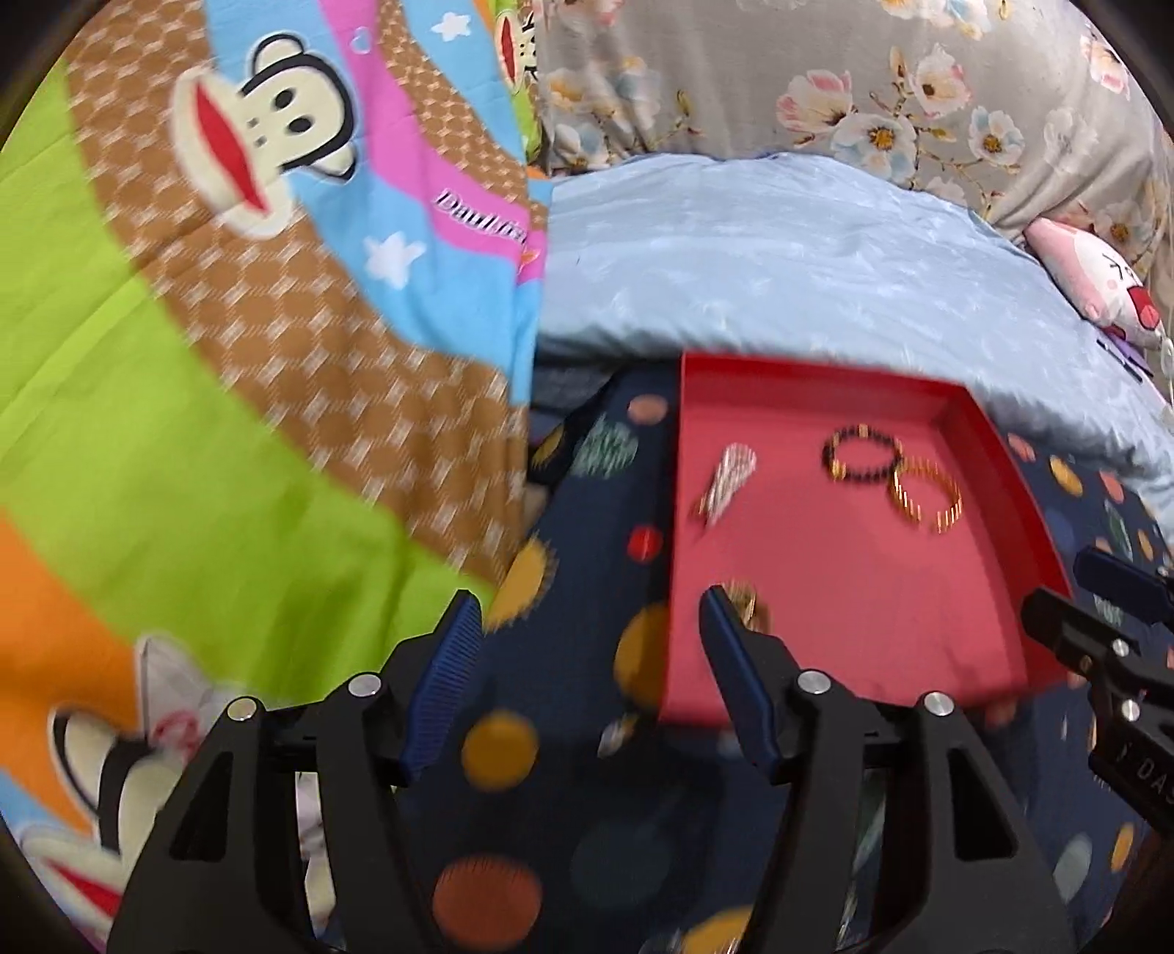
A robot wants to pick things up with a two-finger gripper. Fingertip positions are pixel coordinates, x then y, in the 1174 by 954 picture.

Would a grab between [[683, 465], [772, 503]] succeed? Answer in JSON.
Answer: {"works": true}

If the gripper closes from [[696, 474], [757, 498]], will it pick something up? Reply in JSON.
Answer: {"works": true}

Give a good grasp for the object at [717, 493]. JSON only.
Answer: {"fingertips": [[699, 474], [754, 497]]}

